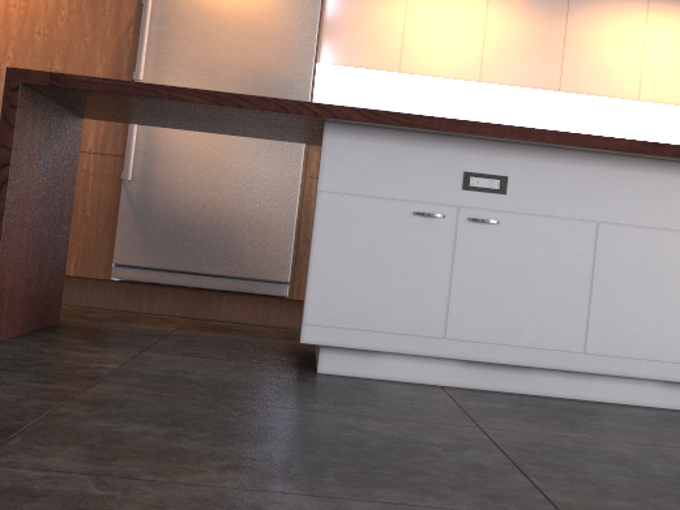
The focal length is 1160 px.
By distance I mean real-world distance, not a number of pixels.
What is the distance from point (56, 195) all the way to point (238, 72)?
169 cm

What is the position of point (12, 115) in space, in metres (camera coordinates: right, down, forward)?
(-1.13, -0.48, 4.02)

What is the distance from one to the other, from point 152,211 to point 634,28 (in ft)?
10.1

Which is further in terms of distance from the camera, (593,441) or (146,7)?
(146,7)

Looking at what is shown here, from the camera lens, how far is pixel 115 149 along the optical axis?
246 inches

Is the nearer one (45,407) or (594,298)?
(45,407)

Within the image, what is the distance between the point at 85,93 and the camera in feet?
13.5

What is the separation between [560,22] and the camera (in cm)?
686

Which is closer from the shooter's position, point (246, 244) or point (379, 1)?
point (246, 244)

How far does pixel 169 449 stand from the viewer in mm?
2462

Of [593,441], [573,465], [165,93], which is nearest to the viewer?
[573,465]

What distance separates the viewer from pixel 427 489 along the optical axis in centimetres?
232

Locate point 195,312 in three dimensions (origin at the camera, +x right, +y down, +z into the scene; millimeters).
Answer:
(-784, 310, 6323)

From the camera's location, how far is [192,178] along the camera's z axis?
6.19 metres

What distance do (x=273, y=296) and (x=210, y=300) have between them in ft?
1.12

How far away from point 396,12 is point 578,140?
9.80 feet

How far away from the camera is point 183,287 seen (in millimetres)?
6269

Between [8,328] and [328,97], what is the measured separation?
3.25m

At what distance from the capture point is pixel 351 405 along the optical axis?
3.46m

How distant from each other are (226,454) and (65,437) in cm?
34

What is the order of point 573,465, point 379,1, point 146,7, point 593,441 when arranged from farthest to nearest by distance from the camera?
point 379,1 → point 146,7 → point 593,441 → point 573,465

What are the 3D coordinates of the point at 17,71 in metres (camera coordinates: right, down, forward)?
(-1.12, -0.64, 4.02)

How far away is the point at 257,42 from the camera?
20.3 ft
